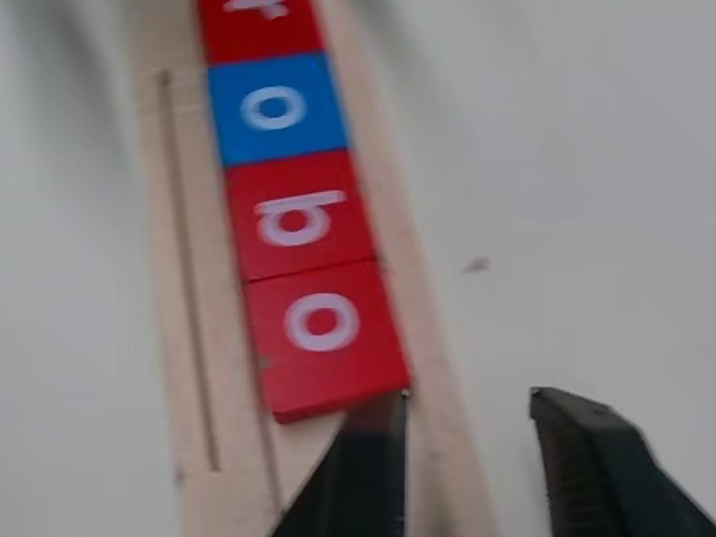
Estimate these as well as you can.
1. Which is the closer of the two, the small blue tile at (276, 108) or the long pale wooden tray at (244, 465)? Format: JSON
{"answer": "long pale wooden tray"}
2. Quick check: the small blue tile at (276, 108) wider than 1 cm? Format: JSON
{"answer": true}
